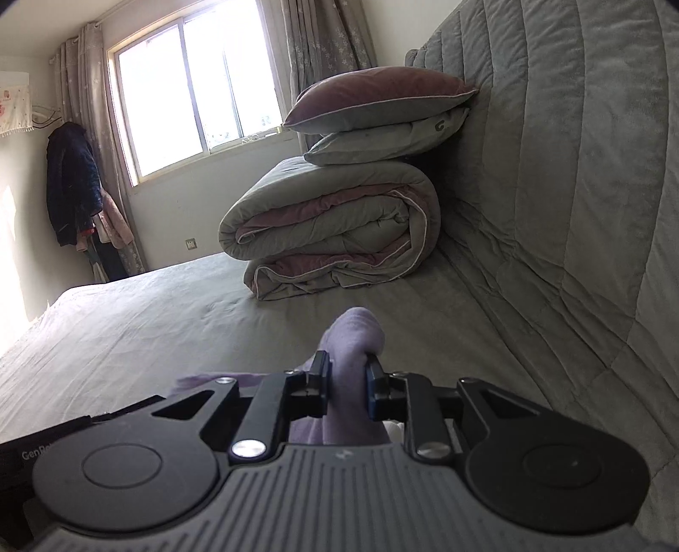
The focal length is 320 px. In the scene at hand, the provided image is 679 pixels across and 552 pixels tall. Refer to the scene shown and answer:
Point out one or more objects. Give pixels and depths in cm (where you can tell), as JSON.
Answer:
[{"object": "padded grey headboard", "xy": [573, 170], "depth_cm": 29.9}, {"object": "window", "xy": [195, 94]}]

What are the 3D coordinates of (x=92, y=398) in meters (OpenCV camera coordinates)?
(-0.550, 0.258, 0.499)

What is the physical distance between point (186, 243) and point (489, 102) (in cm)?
236.7

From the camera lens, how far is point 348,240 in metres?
0.704

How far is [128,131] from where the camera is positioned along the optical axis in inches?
77.59

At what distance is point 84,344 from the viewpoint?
0.757 meters

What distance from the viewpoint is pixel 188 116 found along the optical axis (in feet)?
6.598

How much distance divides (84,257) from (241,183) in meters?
1.581

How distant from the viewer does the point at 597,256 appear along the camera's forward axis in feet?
0.895

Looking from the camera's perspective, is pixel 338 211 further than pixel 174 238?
No

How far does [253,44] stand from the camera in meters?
1.833

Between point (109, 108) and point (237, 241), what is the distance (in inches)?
93.55

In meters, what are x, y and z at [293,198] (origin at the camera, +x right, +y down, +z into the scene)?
(-0.106, -0.183, 0.668)

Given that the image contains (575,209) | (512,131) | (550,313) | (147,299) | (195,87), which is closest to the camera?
(575,209)

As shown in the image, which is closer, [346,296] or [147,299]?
[346,296]

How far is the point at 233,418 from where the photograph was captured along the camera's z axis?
0.253ft

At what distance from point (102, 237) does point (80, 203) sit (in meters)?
0.362

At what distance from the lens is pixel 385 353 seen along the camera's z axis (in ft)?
1.566
